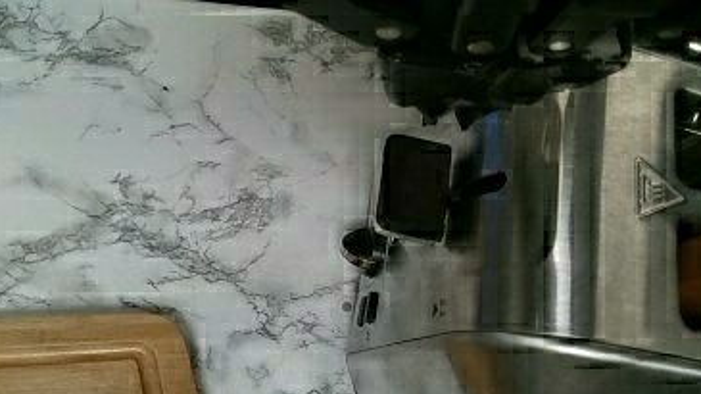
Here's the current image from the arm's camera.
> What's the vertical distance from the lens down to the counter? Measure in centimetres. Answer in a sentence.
The camera is at 34.6 cm.
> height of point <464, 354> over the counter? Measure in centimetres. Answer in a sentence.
It's 15.4 cm up.
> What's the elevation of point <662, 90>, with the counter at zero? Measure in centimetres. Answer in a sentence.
It's 19.4 cm up.
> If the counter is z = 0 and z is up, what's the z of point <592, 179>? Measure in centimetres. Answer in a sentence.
It's 18.8 cm up.
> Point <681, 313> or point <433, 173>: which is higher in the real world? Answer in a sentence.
It's point <681, 313>.
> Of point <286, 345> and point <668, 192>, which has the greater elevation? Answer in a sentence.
It's point <668, 192>.
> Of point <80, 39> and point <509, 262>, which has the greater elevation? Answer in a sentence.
It's point <509, 262>.
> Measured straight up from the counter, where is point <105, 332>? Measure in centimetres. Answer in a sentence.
It's 1.9 cm up.
